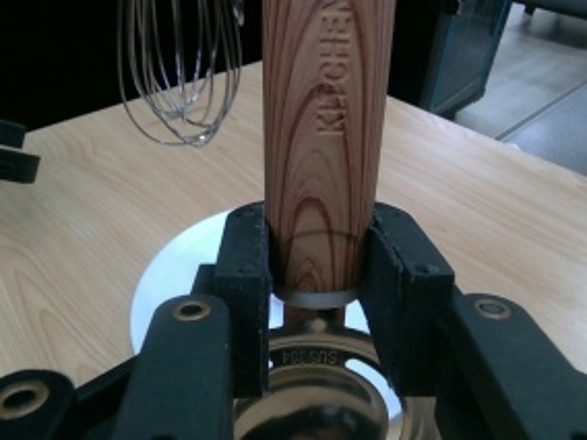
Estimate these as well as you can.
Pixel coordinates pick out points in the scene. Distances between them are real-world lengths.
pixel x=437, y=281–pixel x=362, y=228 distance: 2.2 centimetres.
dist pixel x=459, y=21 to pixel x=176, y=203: 149.1 centimetres.
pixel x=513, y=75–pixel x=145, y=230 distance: 249.8 centimetres.
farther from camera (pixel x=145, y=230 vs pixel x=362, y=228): Pixel x=145, y=230.
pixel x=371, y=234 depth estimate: 9.5 centimetres.
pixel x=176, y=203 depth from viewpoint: 40.1 centimetres.
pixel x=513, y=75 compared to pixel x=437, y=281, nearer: Pixel x=437, y=281.
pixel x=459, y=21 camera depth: 155.1 centimetres.
